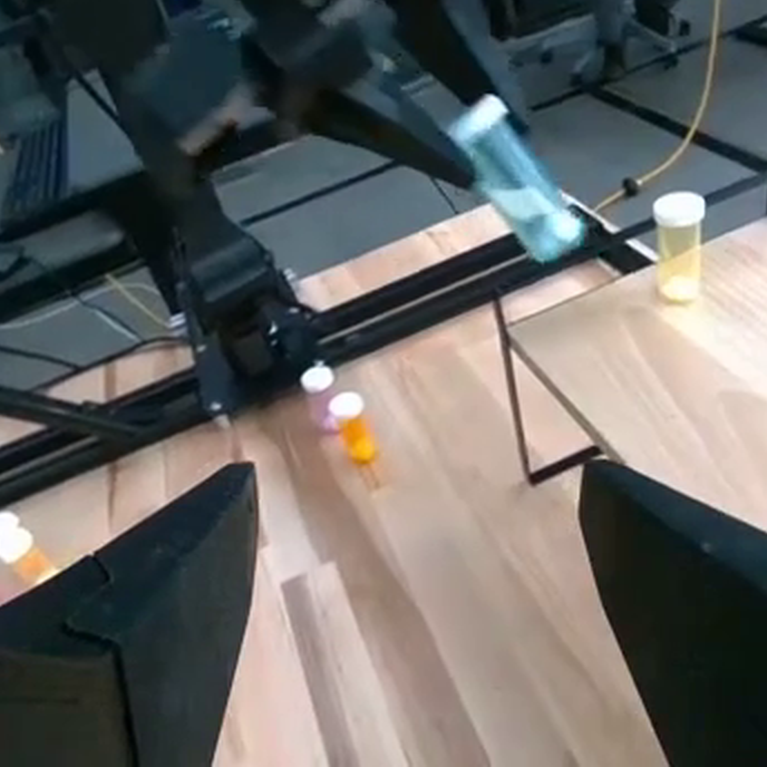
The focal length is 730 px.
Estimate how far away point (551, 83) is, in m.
3.301
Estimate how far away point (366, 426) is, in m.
0.648
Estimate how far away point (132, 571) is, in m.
0.069
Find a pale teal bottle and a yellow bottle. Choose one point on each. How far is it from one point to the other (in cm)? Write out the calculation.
Pale teal bottle: at (513, 183), depth ≈ 22.6 cm
Yellow bottle: at (676, 210), depth ≈ 40.4 cm
Gap across the image ≈ 13.1 cm
Depth gap = 40.4 − 22.6 = 17.8 cm
Distance = √(gap across the image² + depth gap²) = √(13.1² + 17.8²) = 22.1 cm
